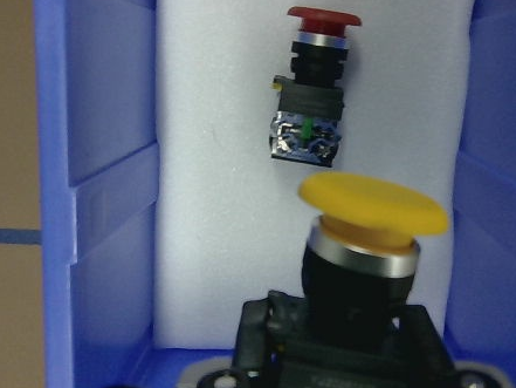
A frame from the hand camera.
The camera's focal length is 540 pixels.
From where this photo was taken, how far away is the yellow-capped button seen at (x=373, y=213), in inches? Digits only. 5.7
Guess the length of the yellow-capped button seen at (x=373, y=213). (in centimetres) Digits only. 4.1
